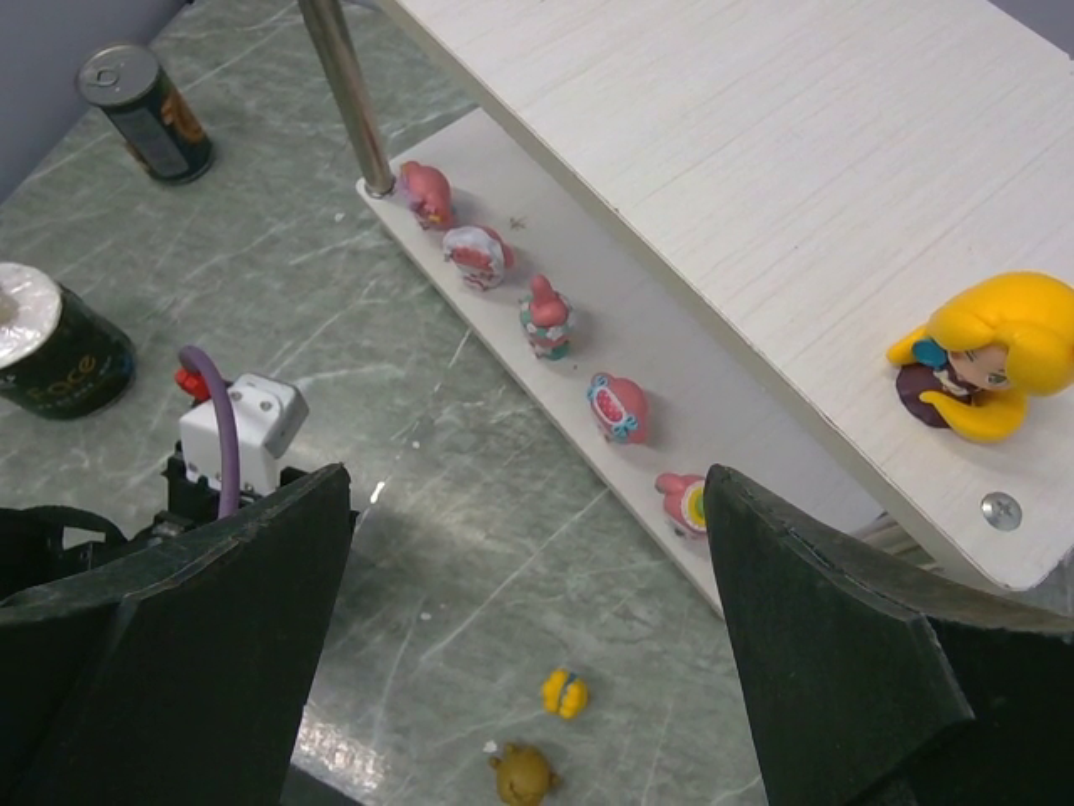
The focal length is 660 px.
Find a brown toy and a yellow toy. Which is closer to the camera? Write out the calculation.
Brown toy: at (524, 771), depth ≈ 43.9 cm
Yellow toy: at (994, 348), depth ≈ 16.8 cm
Compare the depths: 16.8 < 43.9
Closer: yellow toy
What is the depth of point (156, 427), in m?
0.579
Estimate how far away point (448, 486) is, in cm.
55.9
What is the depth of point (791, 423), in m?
0.510
